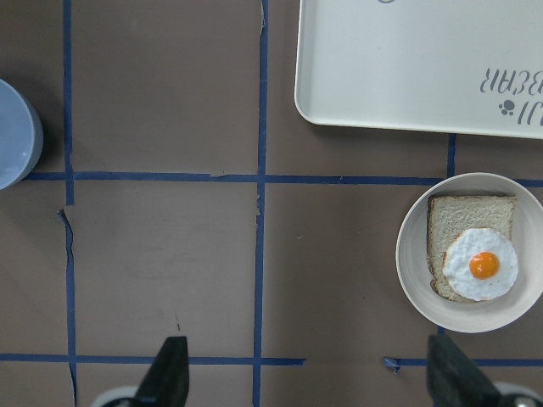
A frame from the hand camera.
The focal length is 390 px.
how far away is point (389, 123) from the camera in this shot around 0.489 m
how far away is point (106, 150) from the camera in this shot around 0.488 m
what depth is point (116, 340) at around 0.506 m
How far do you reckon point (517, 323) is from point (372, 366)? around 0.201 m
